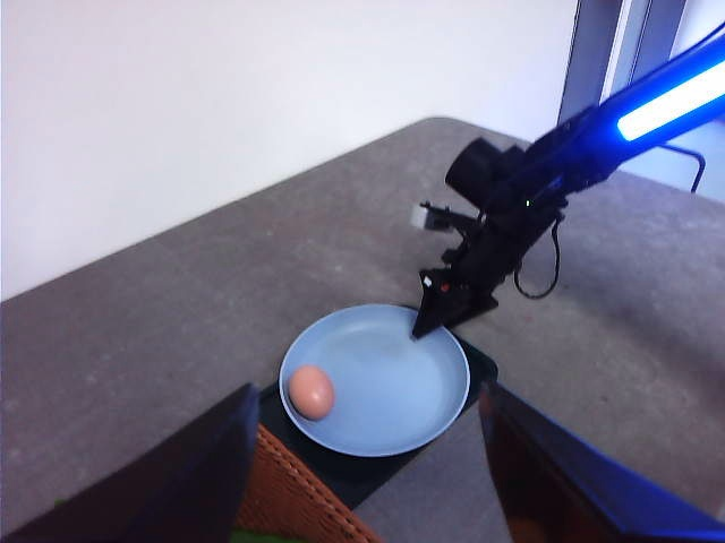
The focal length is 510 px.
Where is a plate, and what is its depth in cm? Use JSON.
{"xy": [401, 385], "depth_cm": 56.6}
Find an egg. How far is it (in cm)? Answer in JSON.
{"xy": [310, 385], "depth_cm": 52.1}
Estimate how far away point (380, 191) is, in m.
0.925
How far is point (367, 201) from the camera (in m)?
0.895
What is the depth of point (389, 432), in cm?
51.8
